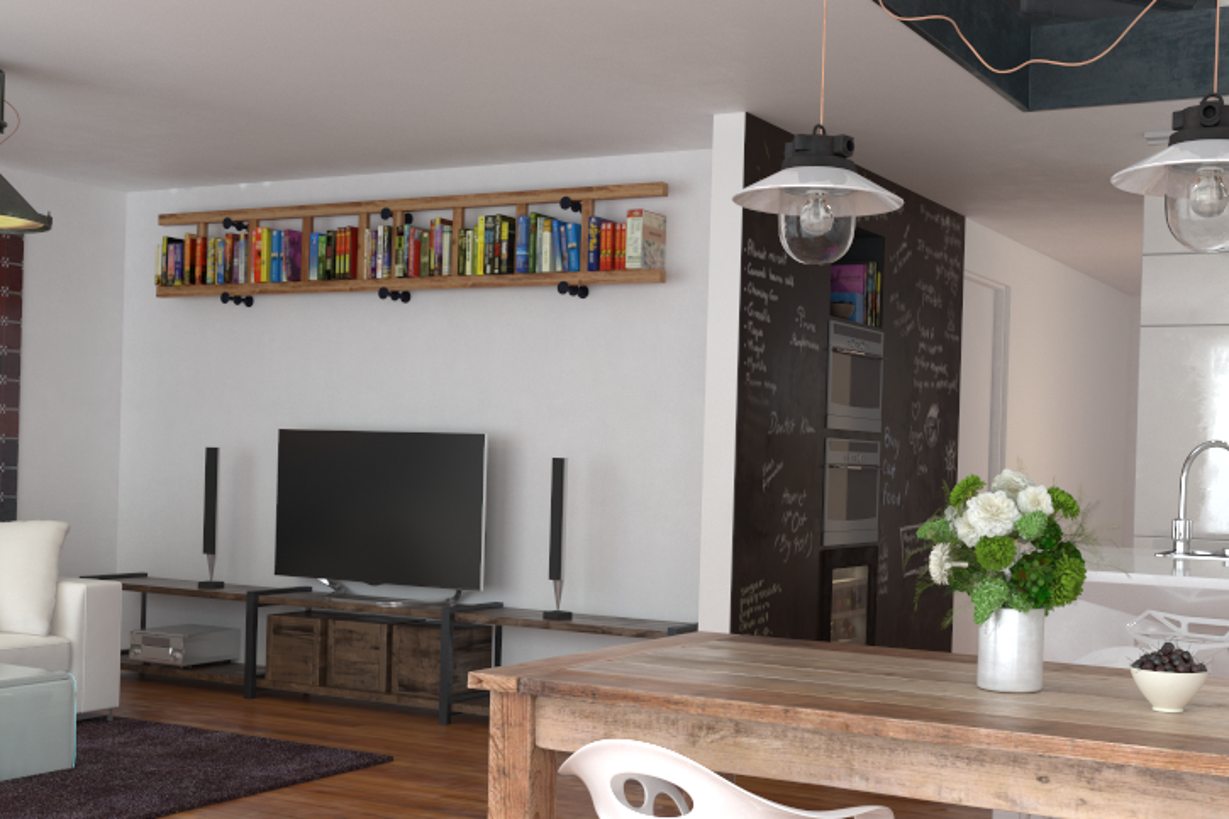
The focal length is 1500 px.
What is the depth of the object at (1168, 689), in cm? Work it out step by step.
Edges: (1130, 672), (1207, 676)
Actual size ≈ 14.4 cm
Apparent size = √((1207 - 1130)² + (676 - 672)²) = 77 px
Depth = focal length · actual size / apparent size = 1500 · 14.4 / 77 = 280.5 cm
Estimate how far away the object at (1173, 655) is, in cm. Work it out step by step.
Edges: (1131, 662), (1207, 667)
Actual size ≈ 14.2 cm
Apparent size = √((1207 - 1131)² + (667 - 662)²) = 76 px
Depth = focal length · actual size / apparent size = 1500 · 14.2 / 76 = 280.3 cm
